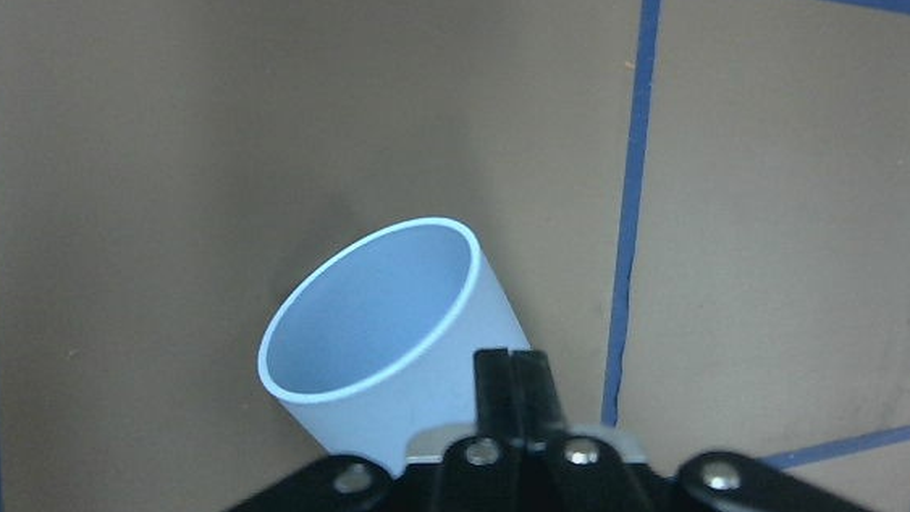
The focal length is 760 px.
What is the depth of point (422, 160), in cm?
27.4
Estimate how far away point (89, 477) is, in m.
0.244
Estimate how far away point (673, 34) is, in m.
0.310
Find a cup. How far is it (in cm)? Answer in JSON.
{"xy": [367, 351], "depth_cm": 23.7}
